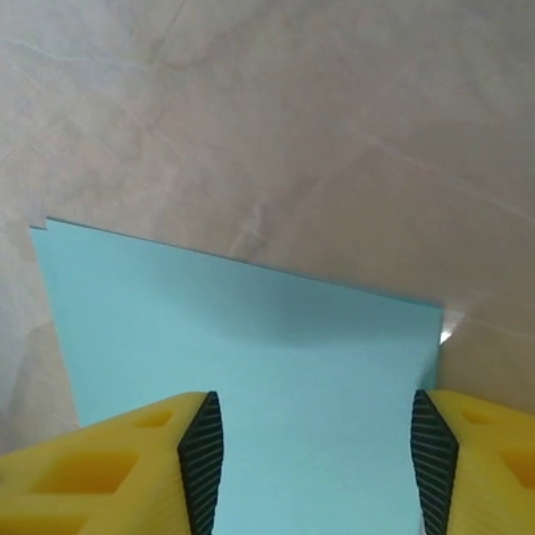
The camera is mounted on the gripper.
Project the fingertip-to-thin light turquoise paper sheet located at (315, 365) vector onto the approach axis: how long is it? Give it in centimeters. 1.2 cm
